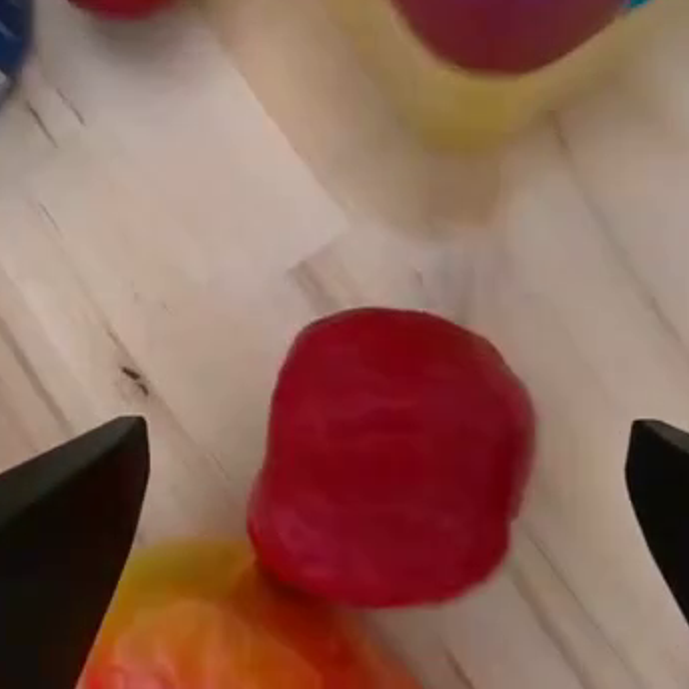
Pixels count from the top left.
**Question:** Give me the width of the red fruit at pixel (x=387, y=499), please. Roughly is fine. Reply in plain English.
**Answer:** That'd be about 5 centimeters.

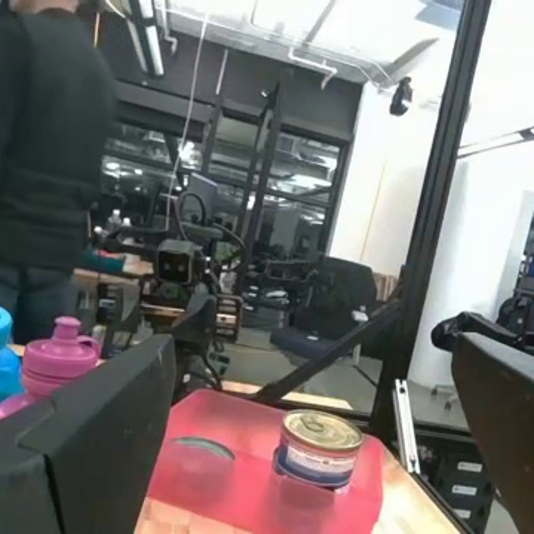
**Question:** Give me the width of the small tin can at pixel (x=321, y=439), please. Roughly is fine. Reply in plain English.
**Answer:** That'd be about 8 centimeters.

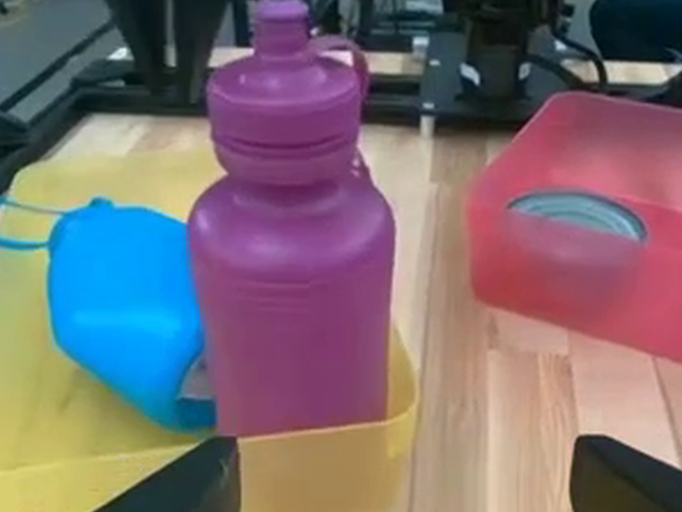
**Question:** Give me the width of the purple bottle at pixel (x=292, y=216), please. Roughly is fine. Reply in plain English.
**Answer:** That'd be about 7 centimeters.

